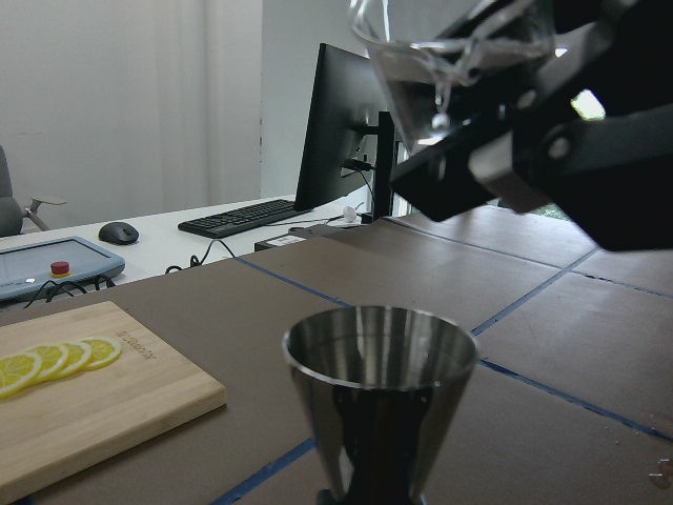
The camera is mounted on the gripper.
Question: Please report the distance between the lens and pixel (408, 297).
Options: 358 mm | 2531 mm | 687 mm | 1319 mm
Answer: 687 mm

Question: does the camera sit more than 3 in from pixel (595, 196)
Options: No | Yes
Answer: Yes

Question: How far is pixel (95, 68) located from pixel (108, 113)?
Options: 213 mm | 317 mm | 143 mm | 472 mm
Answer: 213 mm

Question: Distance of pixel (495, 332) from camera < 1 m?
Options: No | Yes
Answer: Yes

